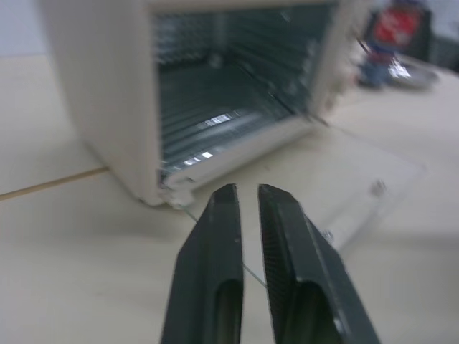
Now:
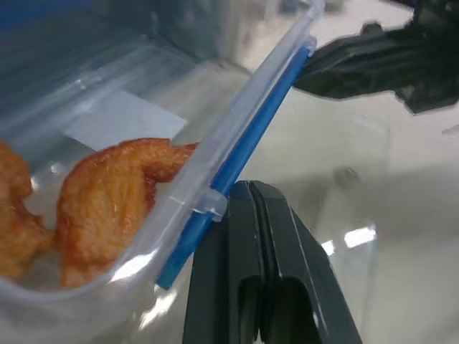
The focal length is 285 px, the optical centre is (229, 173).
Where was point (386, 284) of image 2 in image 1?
[394, 235]
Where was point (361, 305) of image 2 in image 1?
[373, 239]
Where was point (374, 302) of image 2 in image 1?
[383, 240]
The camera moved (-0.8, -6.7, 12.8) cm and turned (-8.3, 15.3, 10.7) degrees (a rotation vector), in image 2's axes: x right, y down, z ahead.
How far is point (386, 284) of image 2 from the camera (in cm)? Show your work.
Match in image 1: (394, 235)
Lens distortion: small
With the camera's turn undone = (394, 235) rotated by (8.3, -15.3, -10.7) degrees = (307, 167)
Shift in y = 167 - 284 = -117 px
Pixels from centre = 167 - 173 = -6 px
Depth = (focal length · move down - pixels from centre · move ahead) / shift = (285 · (-6.7) - (-6) · 12.8) / (-117) = (-1909.5 - (-76.8)) / (-117) = -1832.7 / (-117) = 15.7 cm
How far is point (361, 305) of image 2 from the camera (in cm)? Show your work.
Match in image 1: (373, 239)
Lens distortion: small
With the camera's turn undone = (373, 239) rotated by (8.3, -15.3, -10.7) degrees = (291, 175)
Shift in y = 175 - 305 = -130 px
Pixels from centre = 175 - 173 = 2 px
Depth = (focal length · move down - pixels from centre · move ahead) / shift = (285 · (-6.7) - 2 · 12.8) / (-130) = (-1909.5 - 25.6) / (-130) = -1935.1 / (-130) = 14.9 cm
